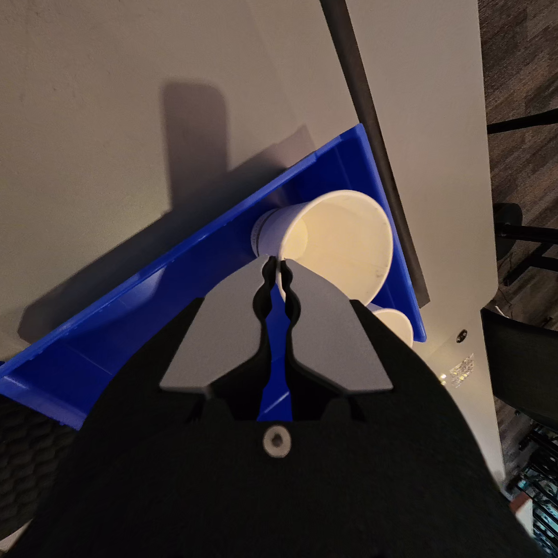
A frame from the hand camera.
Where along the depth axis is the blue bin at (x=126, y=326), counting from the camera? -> Around 0.224 m.
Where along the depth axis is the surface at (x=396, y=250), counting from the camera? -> Around 0.185 m.
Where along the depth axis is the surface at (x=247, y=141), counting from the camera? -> Around 0.212 m.
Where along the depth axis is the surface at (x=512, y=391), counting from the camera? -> Around 0.837 m.
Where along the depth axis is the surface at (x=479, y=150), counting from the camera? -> Around 0.319 m.
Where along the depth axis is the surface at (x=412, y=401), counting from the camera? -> Around 0.060 m.
